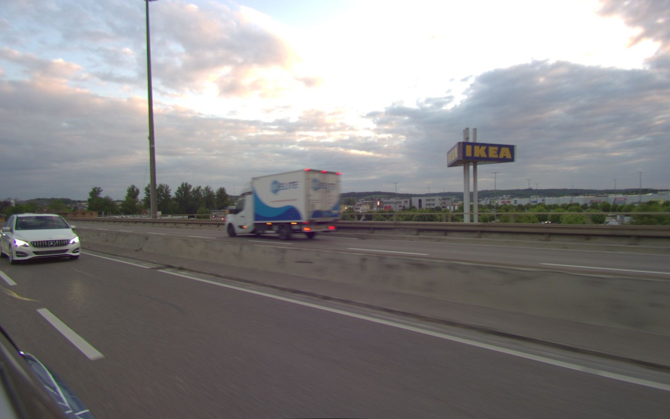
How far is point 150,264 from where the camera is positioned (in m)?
10.4

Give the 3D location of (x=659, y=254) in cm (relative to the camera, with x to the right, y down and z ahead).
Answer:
(925, 124, 976)

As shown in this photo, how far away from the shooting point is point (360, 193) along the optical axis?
15387 mm

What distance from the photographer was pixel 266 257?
8.08m

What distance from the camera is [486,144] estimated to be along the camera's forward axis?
6358 centimetres

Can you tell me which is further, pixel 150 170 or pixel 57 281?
pixel 150 170

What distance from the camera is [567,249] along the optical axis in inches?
443

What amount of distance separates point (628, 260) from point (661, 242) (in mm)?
3243

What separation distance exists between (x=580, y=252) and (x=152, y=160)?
166 ft

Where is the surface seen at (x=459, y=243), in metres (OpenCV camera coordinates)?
(5.06, 1.34, 13.55)

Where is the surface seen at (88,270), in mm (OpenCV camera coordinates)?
(-6505, 1624, 9367)

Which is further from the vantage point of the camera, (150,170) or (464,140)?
(464,140)

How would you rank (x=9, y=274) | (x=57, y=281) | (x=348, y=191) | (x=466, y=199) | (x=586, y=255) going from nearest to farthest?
(x=57, y=281)
(x=9, y=274)
(x=586, y=255)
(x=348, y=191)
(x=466, y=199)

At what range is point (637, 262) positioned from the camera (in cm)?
822

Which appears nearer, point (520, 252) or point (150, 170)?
point (520, 252)

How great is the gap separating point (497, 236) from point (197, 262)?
36.0ft

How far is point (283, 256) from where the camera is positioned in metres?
7.69

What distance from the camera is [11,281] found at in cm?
794

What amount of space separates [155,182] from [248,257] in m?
46.5

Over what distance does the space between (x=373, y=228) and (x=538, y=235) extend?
23.5 ft

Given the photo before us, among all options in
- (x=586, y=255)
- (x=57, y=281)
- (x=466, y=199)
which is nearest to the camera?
(x=57, y=281)

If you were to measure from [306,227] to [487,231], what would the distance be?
7346 millimetres

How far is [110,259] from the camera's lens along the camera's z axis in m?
11.7
